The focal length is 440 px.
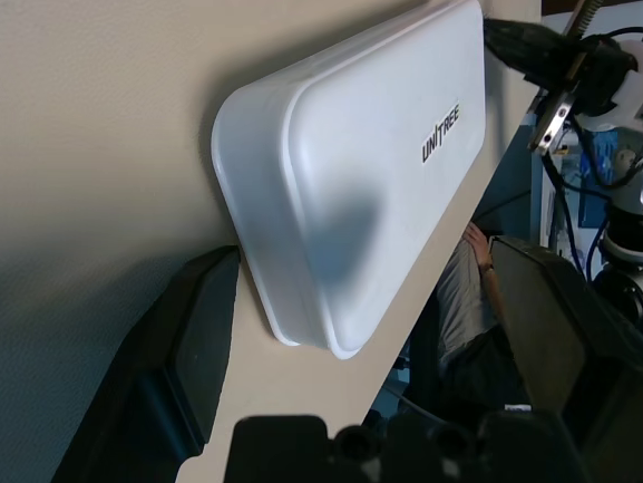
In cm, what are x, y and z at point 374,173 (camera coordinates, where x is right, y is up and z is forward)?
(1.7, 2.1, 13.7)

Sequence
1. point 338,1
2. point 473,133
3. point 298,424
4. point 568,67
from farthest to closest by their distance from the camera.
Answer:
point 568,67
point 473,133
point 338,1
point 298,424

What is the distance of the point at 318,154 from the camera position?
111 millimetres

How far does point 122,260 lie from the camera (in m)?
0.108

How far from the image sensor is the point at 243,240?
0.132m

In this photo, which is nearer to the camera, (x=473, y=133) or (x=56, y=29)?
(x=56, y=29)

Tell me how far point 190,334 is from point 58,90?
5.7 centimetres

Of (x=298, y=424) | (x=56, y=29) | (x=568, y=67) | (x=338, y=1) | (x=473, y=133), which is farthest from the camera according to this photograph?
(x=568, y=67)

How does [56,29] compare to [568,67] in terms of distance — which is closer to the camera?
[56,29]

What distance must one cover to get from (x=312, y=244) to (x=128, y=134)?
0.053m

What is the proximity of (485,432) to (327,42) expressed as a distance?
0.486 ft

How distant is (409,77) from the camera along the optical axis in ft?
0.496

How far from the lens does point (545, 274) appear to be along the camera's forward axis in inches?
3.74

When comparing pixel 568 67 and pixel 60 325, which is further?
pixel 568 67

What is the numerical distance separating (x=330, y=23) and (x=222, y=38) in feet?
0.194

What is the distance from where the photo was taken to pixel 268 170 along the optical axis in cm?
11.1

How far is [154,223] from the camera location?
114 mm

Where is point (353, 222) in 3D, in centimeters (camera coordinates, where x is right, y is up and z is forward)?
(1.0, 0.6, 13.1)

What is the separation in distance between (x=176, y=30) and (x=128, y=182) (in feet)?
0.134

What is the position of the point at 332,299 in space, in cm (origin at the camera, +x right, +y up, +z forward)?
(0.3, -1.7, 12.9)

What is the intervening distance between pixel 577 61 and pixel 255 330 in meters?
0.353

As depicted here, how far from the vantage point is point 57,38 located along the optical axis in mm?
89

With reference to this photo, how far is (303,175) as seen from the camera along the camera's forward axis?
0.109m
